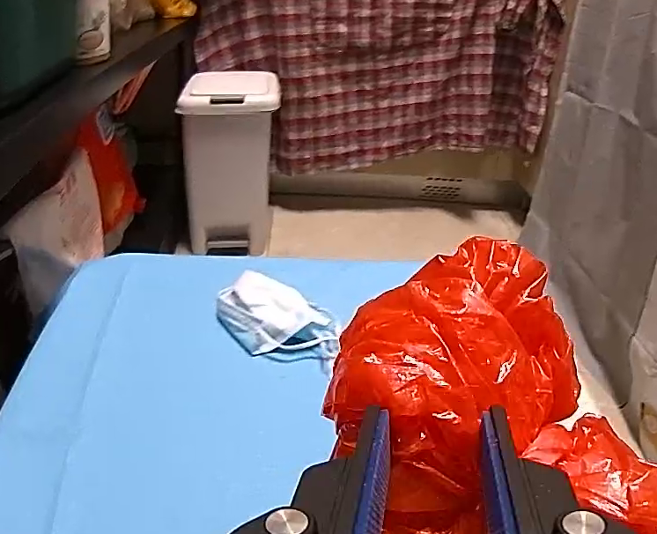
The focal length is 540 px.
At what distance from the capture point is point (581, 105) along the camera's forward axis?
0.956 m

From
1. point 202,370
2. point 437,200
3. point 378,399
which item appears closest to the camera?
point 378,399

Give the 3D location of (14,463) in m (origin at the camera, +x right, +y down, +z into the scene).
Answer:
(-0.225, 0.129, 0.313)

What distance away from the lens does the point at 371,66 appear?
44.62 inches

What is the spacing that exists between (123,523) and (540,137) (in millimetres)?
1160

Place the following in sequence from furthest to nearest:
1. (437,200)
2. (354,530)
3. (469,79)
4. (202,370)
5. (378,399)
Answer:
(437,200), (469,79), (202,370), (378,399), (354,530)

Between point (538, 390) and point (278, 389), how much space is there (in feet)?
0.960

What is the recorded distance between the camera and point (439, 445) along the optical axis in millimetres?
116

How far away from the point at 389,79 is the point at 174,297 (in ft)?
2.765

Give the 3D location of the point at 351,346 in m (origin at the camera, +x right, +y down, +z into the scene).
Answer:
(0.006, 0.020, 0.139)

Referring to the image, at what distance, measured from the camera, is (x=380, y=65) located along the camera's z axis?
1132mm

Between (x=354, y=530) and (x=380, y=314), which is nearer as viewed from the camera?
(x=354, y=530)

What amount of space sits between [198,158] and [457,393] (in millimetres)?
956

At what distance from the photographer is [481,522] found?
11.5 cm

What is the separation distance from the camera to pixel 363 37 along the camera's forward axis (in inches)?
43.21

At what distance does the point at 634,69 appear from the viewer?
0.757 metres

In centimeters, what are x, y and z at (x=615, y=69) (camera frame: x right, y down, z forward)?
(49.4, -36.2, 82.2)

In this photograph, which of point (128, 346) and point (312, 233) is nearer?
point (128, 346)

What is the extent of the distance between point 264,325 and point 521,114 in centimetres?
99.3

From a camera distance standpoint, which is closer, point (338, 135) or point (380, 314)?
point (380, 314)

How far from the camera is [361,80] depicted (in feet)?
3.768

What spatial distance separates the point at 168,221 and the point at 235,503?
2.726 ft

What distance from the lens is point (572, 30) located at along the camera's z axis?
0.996m
